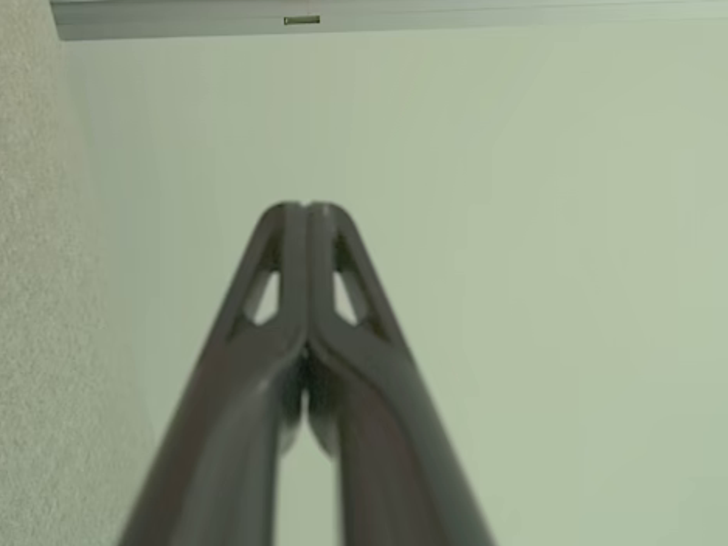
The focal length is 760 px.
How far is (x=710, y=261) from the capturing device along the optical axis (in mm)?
900

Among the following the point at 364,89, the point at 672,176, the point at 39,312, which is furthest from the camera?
the point at 672,176

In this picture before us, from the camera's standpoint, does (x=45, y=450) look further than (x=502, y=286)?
No

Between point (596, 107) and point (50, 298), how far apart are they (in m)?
0.593

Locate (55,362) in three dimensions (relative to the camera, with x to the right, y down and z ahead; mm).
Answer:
(-148, 43, 356)

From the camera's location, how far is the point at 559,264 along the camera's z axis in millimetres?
896

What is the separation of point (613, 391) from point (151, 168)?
0.651 metres

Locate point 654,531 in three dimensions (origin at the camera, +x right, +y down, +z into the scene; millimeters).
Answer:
(430, 383, 1228)

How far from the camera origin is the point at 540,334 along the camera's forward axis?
37.99 inches

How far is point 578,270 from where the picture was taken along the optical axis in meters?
0.903

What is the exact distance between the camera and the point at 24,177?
0.319 m

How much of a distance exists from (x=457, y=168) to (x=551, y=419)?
42.1cm

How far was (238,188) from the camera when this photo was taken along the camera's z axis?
81.4 cm

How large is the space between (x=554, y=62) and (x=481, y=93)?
0.074 m

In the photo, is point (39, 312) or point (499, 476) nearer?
point (39, 312)

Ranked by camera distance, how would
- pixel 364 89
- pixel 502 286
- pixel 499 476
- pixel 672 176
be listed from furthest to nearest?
pixel 499 476
pixel 502 286
pixel 672 176
pixel 364 89

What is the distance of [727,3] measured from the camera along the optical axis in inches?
27.76

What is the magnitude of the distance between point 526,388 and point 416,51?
494 mm

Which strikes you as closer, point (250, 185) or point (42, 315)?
point (42, 315)

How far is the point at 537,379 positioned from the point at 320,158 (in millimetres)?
427

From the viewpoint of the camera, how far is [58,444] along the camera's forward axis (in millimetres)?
361

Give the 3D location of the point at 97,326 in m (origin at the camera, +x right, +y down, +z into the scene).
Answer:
(-0.151, 0.030, 0.420)

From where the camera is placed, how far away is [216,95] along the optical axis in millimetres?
742
